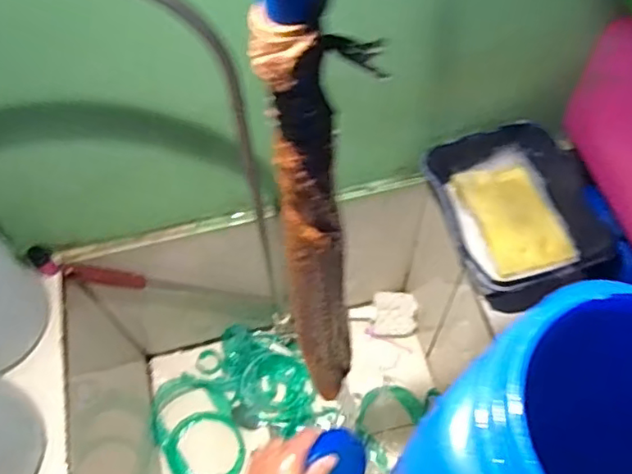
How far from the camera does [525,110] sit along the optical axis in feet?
2.29

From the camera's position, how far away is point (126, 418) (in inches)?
39.79

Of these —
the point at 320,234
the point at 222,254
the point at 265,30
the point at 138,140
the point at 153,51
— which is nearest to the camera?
the point at 265,30

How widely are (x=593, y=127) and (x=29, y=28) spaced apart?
573 millimetres

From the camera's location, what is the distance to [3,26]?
1.552 ft

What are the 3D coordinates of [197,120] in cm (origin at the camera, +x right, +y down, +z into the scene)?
(-14.5, -14.1, 71.4)

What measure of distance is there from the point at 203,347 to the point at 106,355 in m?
0.17

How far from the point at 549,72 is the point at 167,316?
72.7cm

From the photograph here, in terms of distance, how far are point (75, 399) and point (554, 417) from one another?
2.625 ft

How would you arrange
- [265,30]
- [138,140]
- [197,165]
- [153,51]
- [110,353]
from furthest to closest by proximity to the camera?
1. [110,353]
2. [197,165]
3. [138,140]
4. [153,51]
5. [265,30]

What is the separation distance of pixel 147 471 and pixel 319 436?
40.1 cm

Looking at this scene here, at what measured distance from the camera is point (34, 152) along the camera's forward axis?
2.001ft

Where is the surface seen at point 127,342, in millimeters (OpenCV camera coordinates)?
(-326, 183, 992)

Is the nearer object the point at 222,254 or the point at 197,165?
the point at 197,165

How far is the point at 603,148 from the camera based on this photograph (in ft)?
2.09

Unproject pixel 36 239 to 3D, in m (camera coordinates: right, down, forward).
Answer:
(-0.338, 0.004, 0.701)

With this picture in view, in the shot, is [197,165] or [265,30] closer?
[265,30]

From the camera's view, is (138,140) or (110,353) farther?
(110,353)

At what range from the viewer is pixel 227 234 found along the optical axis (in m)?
1.14

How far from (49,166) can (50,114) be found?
7.2cm

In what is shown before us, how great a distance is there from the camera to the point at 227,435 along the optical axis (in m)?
0.97

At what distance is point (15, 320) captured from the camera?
0.63 m

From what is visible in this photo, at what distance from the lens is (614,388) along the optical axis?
0.34 metres
